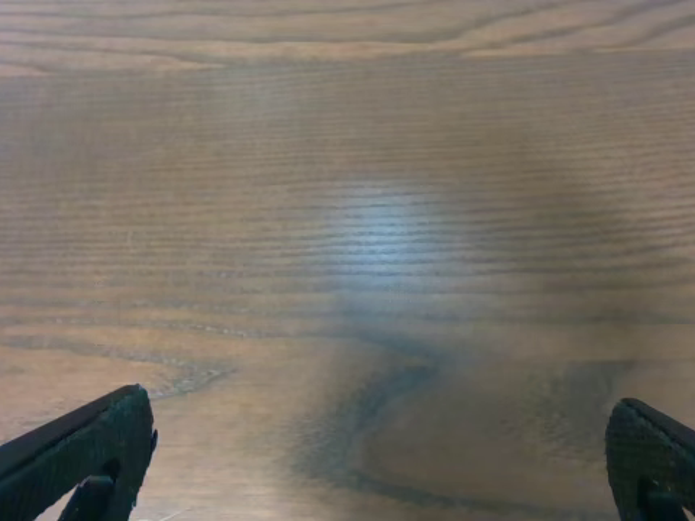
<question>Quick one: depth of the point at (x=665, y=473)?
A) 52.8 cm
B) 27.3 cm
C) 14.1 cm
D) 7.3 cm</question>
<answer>D)</answer>
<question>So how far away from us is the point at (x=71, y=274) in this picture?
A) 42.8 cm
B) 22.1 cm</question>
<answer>B)</answer>
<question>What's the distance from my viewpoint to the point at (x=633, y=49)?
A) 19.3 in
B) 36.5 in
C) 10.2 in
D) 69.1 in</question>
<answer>C)</answer>
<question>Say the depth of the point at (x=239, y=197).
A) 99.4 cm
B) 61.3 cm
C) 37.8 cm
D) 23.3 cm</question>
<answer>D)</answer>
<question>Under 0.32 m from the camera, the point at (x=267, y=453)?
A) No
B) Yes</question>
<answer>B)</answer>
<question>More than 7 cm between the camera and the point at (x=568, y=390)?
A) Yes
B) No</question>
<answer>A)</answer>
